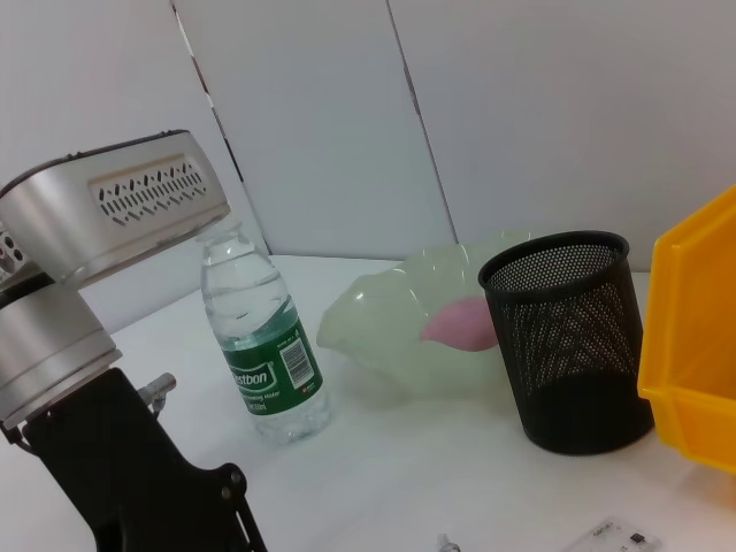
Taking the surface at (452, 512) as the reference, the surface at (308, 173) is farther away by 51.4 centimetres.
Seen from the camera, the surface at (202, 406) lies further off than the surface at (547, 530) by about 27.1 centimetres.
The z-distance from the camera to the pen holder at pixel (569, 338) is 36.5 centimetres.
